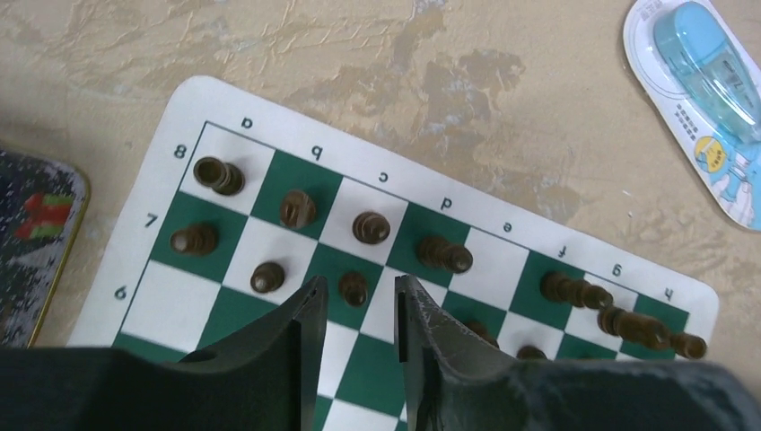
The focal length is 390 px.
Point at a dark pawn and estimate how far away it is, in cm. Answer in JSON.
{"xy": [267, 277], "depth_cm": 17.8}
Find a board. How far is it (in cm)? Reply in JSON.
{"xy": [170, 300], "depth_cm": 18.8}
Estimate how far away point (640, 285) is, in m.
0.227
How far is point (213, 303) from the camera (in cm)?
19.1
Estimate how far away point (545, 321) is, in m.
0.217
